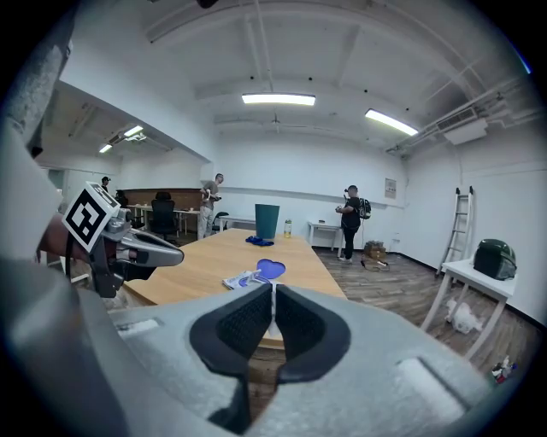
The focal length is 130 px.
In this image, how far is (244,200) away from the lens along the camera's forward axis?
11.001 ft

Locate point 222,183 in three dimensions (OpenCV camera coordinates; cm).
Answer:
(-143.7, -99.4, 326.4)

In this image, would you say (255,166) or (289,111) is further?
(255,166)

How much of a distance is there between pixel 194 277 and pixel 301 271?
1.392 feet

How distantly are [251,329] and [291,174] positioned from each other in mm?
3333

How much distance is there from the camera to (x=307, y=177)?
3.131m

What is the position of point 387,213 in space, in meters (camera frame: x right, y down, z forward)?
(3.242, -0.172, 3.037)

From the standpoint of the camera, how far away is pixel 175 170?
128.25 inches

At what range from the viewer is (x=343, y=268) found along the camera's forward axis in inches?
86.17

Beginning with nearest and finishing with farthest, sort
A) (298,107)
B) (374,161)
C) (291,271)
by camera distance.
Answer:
(291,271) < (298,107) < (374,161)

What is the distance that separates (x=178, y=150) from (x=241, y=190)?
259.7 centimetres

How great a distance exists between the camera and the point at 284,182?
3.177m

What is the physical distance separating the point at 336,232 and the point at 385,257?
1.560 m

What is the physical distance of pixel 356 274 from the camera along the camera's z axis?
1947 mm

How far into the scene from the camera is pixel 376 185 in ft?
9.825

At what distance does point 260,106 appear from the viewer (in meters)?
2.315

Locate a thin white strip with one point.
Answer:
(273, 300)
